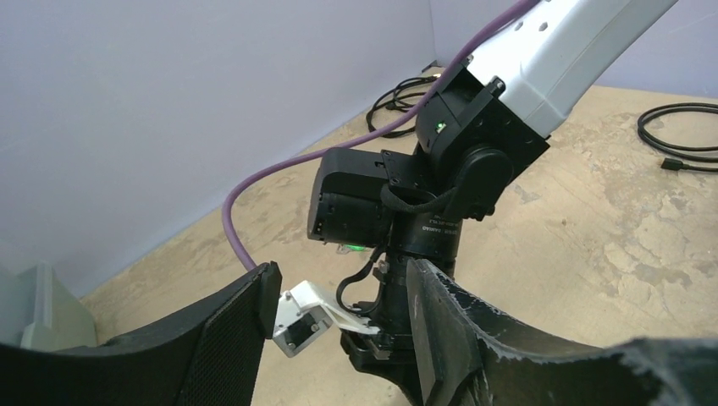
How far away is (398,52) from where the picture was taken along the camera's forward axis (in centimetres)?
91.2

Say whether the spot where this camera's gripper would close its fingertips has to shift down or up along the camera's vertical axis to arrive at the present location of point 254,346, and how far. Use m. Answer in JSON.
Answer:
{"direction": "down", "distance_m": 0.018}

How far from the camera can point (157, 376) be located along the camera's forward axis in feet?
0.19

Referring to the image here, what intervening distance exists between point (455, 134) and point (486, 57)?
6.0cm

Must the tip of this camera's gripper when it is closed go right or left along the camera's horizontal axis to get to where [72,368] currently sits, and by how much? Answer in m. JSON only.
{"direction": "left", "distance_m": 0.027}

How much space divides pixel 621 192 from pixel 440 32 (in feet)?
2.19

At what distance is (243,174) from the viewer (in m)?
0.75

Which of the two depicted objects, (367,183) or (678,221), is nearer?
(367,183)

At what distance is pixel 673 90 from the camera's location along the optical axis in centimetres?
65.4

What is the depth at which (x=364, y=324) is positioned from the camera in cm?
27.0

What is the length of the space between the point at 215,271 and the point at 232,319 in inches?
20.10

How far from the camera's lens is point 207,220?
67.4 cm

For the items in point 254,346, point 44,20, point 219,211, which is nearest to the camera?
point 254,346

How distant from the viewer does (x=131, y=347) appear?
6.1cm

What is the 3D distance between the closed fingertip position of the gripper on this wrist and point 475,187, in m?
0.11

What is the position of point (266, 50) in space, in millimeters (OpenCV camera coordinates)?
(-188, -299, 693)

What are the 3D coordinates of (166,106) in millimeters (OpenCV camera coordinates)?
(-339, -170, 616)

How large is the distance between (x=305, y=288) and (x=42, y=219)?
0.54 meters

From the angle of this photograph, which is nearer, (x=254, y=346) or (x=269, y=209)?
(x=254, y=346)

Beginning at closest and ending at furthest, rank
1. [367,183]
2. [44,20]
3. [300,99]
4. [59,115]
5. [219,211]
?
[367,183]
[44,20]
[59,115]
[219,211]
[300,99]

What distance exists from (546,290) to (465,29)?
0.73m

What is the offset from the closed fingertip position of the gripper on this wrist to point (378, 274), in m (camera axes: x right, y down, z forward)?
(0.019, 0.030, 0.139)

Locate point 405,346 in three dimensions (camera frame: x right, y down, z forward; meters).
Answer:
(0.030, 0.101, 0.262)

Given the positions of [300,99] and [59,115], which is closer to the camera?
[59,115]

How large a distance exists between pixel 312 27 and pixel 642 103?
2.050 ft

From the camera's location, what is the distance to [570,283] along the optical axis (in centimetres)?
40.1

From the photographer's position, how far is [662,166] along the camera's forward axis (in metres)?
0.49
